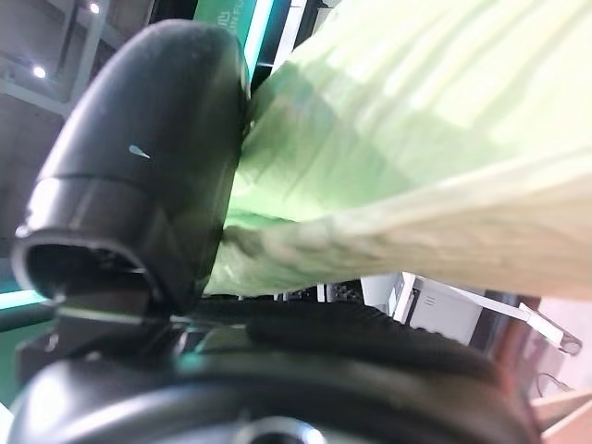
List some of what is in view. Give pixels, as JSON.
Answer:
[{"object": "leaf", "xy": [398, 139]}]

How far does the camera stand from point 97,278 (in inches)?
2.18

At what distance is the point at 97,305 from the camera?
53 millimetres
